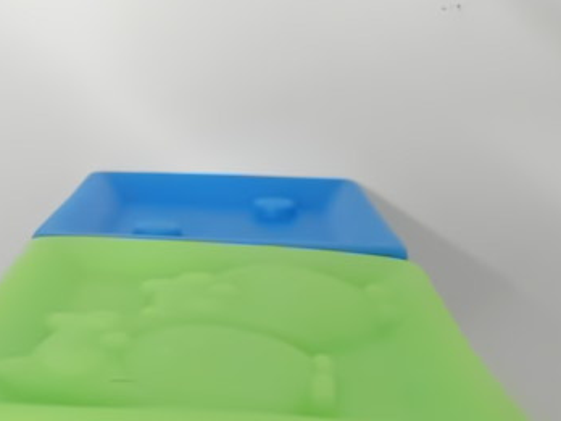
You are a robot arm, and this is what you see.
1. If I'm looking through this camera, how far away is the surface at x=394, y=152, in cm?
16.6 centimeters
2. How far is the surface at x=394, y=152 located from the surface at x=397, y=41, in cm?
2.1 centimeters
3. Depth to the surface at x=2, y=173, please. (Unit: cm)
16.2 centimeters
4. Estimate how far the surface at x=195, y=52 lies from the surface at x=223, y=83 in the physical scene. (Unit: cm)
0.8 centimeters
5. What distance is there between the surface at x=2, y=173 and the surface at x=521, y=236, in cm?
10.6 centimeters
